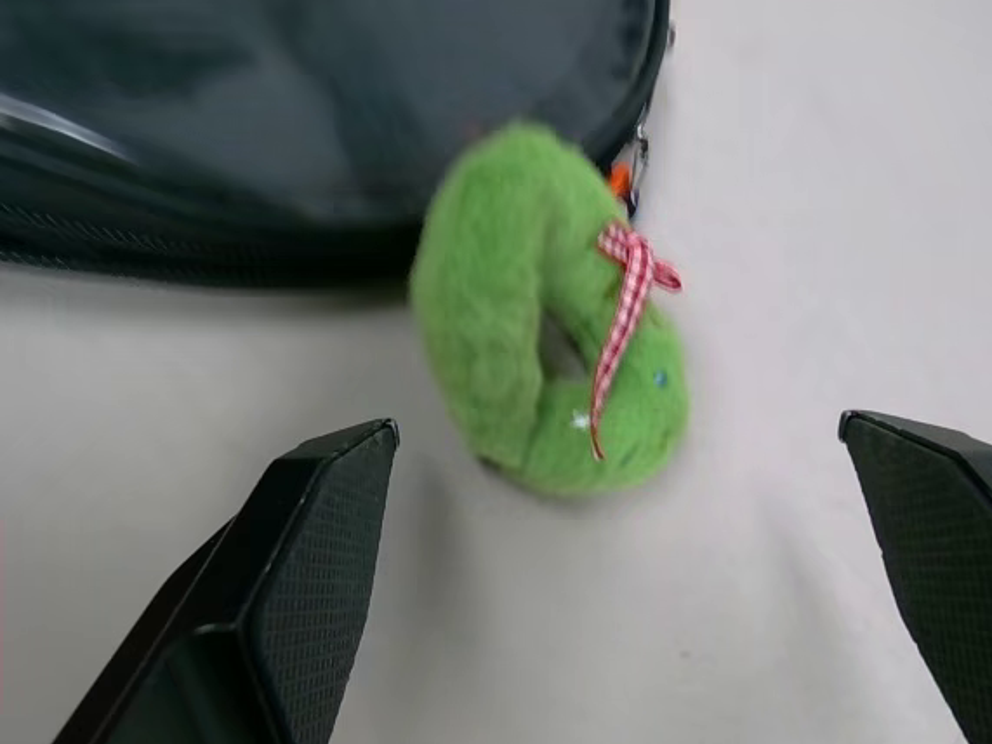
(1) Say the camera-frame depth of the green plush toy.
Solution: 5 in or so.
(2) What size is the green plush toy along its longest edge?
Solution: 3 in end to end.
